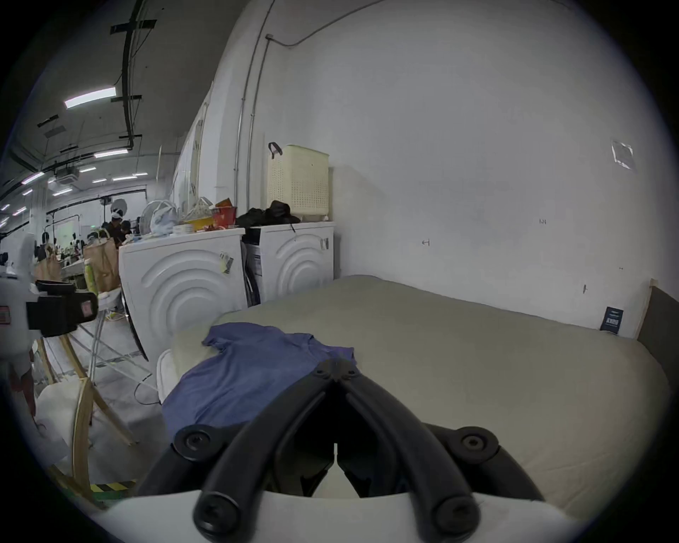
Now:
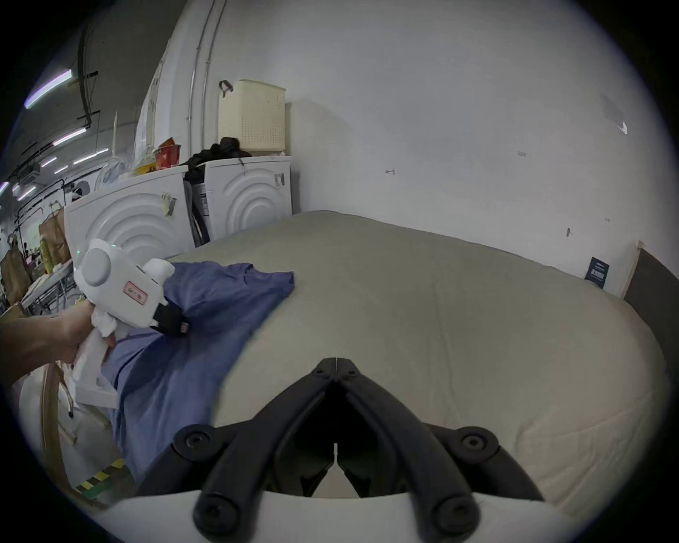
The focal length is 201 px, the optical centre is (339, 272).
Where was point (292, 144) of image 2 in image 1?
[334, 207]
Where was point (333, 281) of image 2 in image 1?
[385, 356]
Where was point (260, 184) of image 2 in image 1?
[308, 248]
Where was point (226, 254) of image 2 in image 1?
[281, 317]
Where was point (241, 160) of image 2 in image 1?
[292, 226]
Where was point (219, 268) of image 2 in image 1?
[283, 335]
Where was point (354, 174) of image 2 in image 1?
[393, 242]
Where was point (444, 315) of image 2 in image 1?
[471, 385]
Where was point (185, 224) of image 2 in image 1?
[239, 282]
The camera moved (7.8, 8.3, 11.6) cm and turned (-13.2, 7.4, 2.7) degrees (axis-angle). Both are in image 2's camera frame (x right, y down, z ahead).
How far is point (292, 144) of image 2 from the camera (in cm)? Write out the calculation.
Match in image 1: (334, 207)
Lens distortion: too large to triangulate
Depth ≈ 114.9 cm
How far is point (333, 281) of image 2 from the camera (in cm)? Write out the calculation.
Match in image 1: (385, 356)
Lens distortion: too large to triangulate
Depth ≈ 45.2 cm
